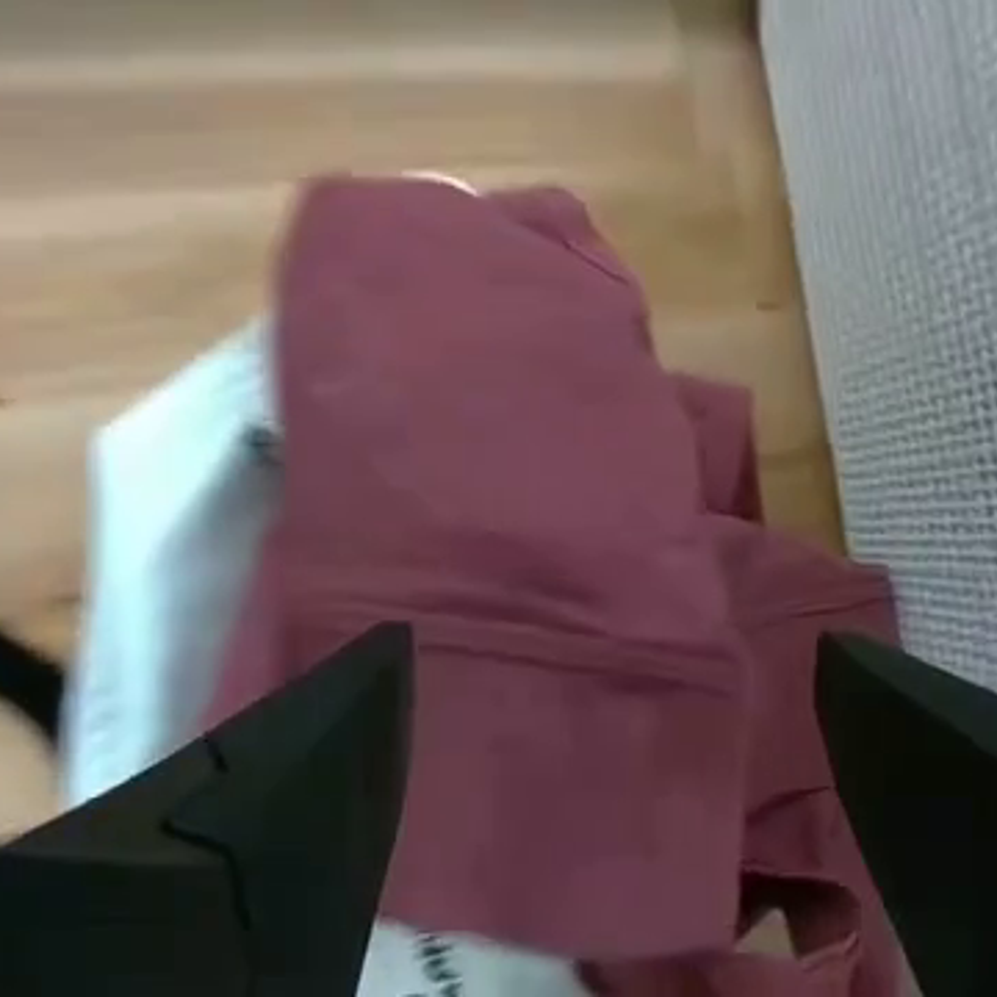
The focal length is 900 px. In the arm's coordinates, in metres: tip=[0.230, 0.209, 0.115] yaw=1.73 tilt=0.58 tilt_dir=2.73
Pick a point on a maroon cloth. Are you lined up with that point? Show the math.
Maroon cloth: at (505, 555)
Going straight down, the gripper lands at: (511, 651)
Error right in the image ≈ -0.001 m
Error up in the image ≈ 0.015 m
Image right, in the arm's axes = (cos(yaw), sin(yaw)) = (cos(1.73), sin(1.73)) = (-0.159, 0.987)
Image up, in the arm's axes = (-sin(yaw), cos(yaw)) = (-0.987, -0.159)
Move = error right × image right + error up × image up = -0.001 × (-0.159, 0.987) + 0.015 × (-0.987, -0.159) = (-0.015, -0.003) m
New position = tip + move = (0.230, 0.209) + (-0.015, -0.003) = (0.215, 0.206) m
Distance to move = √((-0.015)² + (-0.003)²) = 0.015 m
Lined up (within 0.02 m)? 0.015 < 0.02, so yes
